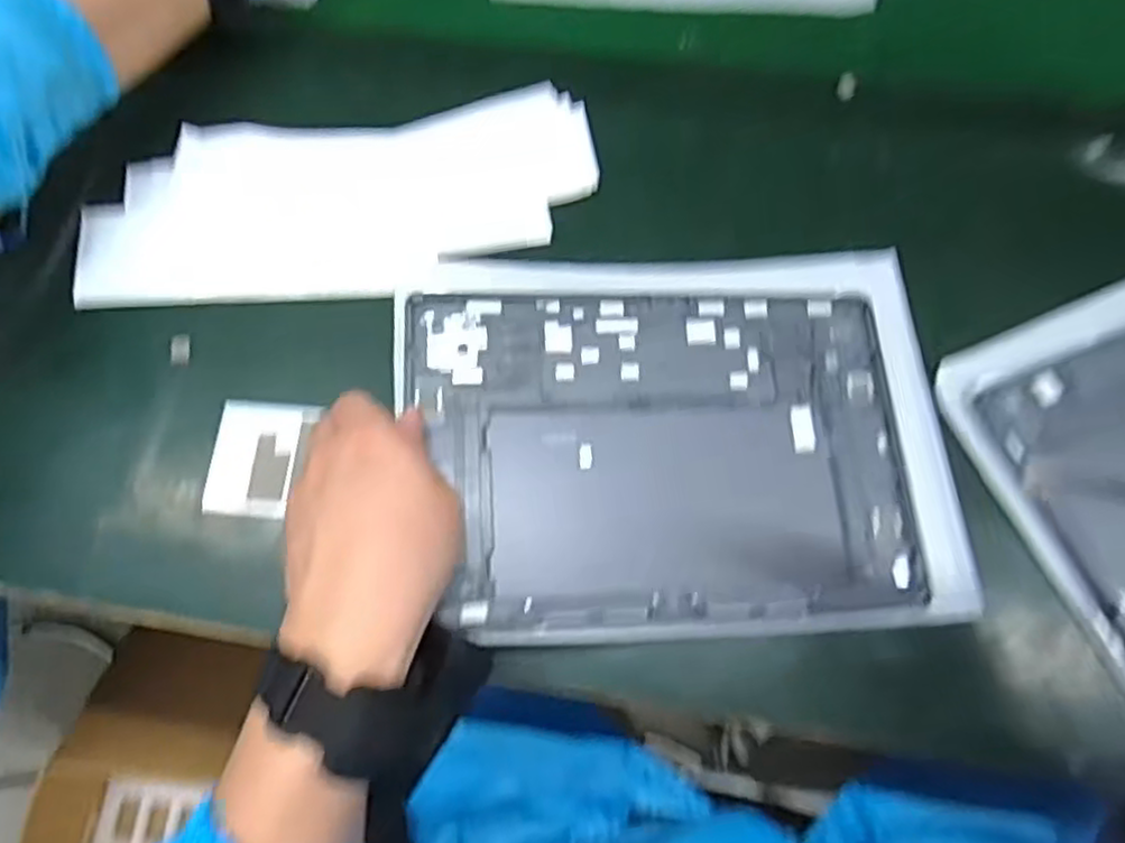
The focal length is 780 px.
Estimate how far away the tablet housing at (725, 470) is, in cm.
40.4
